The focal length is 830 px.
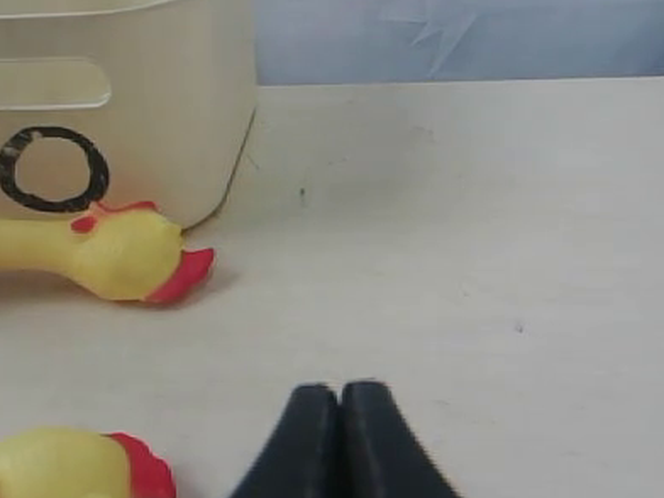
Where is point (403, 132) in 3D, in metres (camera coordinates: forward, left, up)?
(0.611, -0.053, 0.086)

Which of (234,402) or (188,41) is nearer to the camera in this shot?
(234,402)

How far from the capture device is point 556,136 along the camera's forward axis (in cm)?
59.0

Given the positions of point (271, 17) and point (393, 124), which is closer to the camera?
point (393, 124)

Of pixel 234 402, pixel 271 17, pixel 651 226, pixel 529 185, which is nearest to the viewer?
pixel 234 402

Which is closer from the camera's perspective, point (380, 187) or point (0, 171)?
point (0, 171)

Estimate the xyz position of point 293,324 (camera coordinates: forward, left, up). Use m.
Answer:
(0.432, 0.020, -0.039)

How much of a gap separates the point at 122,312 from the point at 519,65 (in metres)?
0.50

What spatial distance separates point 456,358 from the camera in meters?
0.40

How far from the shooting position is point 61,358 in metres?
0.42

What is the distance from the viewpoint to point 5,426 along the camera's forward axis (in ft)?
1.26

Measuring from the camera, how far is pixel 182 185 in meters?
0.49

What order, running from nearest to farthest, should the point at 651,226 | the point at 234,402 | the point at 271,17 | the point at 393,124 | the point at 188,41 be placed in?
the point at 234,402 → the point at 188,41 → the point at 651,226 → the point at 393,124 → the point at 271,17

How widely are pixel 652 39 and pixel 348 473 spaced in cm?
76.4

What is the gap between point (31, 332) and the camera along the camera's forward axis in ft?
1.44

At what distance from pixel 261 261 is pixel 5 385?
150mm

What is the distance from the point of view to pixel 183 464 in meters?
0.36

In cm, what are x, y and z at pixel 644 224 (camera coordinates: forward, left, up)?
(48.8, -18.2, 1.4)

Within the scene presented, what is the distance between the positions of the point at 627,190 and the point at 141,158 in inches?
11.69

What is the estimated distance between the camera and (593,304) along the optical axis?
0.43 meters

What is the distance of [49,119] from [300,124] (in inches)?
8.78

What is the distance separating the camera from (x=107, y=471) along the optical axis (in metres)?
0.32

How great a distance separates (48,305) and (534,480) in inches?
10.69
